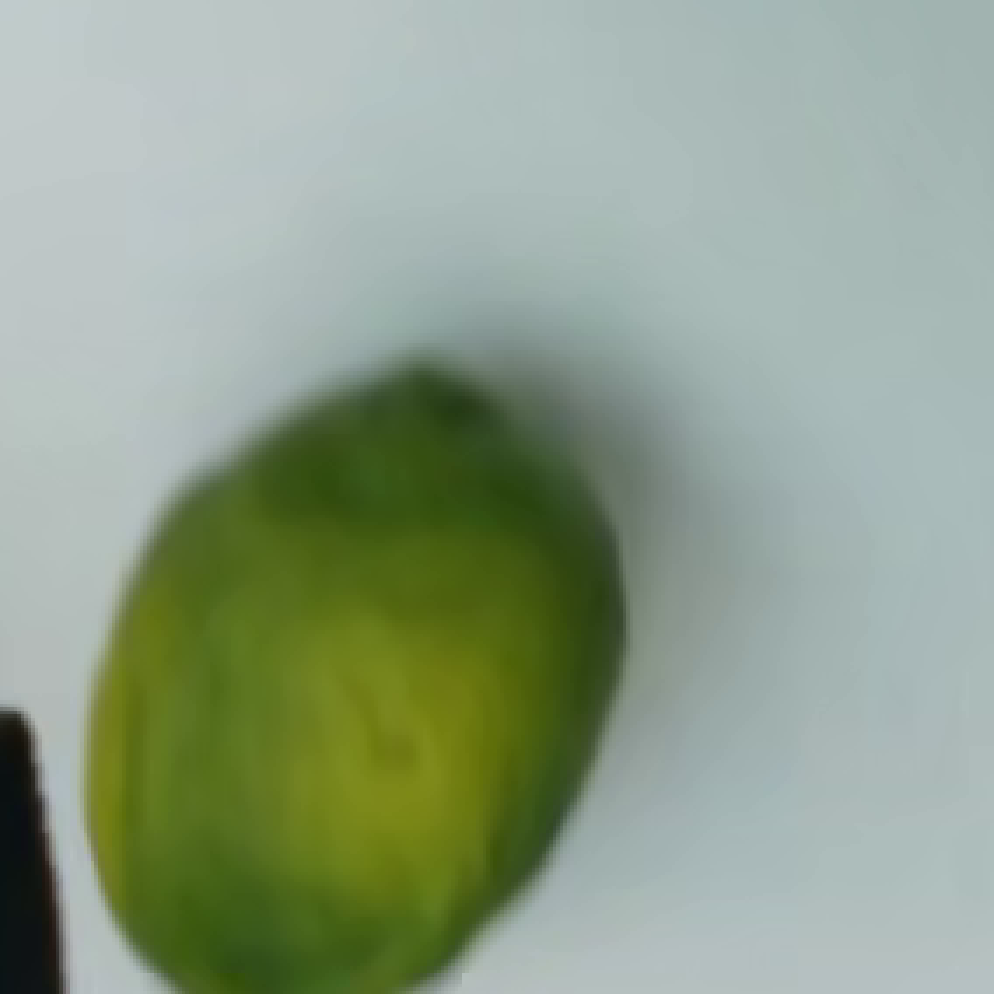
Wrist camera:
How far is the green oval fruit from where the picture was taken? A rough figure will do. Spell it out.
two hundred thirty millimetres
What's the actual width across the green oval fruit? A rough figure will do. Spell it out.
seventy-three millimetres
